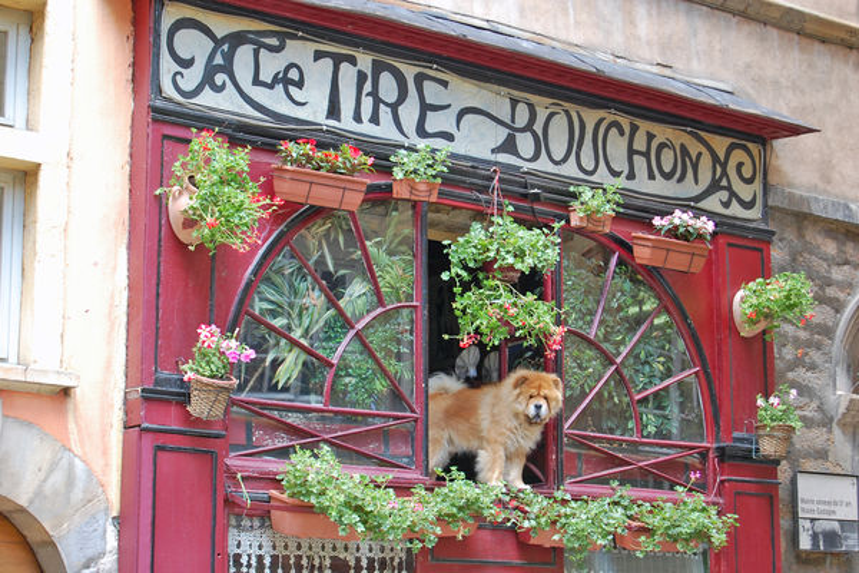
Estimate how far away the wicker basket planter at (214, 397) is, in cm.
1167.4
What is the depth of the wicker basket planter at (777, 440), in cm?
1529.4
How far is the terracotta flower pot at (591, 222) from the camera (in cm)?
1471.0
